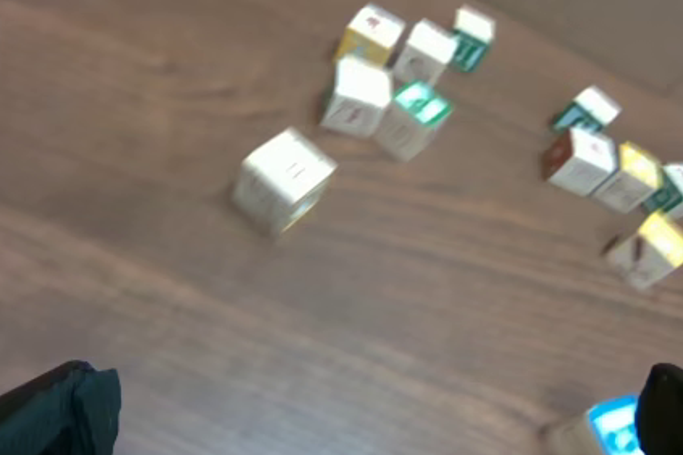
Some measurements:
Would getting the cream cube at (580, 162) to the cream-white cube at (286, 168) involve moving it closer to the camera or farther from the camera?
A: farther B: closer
B
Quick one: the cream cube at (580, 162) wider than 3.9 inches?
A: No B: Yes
A
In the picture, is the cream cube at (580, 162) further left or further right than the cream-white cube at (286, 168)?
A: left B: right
B
